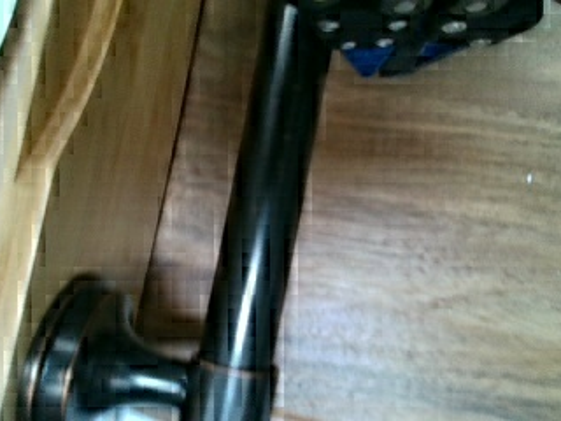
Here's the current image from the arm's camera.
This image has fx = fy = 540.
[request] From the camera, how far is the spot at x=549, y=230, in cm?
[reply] It's about 21.1 cm away.
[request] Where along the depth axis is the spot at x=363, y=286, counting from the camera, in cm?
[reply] The camera is 21.5 cm from the spot at x=363, y=286.
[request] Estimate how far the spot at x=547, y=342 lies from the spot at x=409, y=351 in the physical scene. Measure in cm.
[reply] Just about 5.2 cm.
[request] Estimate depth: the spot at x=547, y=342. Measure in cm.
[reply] Close to 20.8 cm.
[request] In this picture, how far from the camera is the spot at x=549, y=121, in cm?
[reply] Roughly 21.5 cm from the viewpoint.
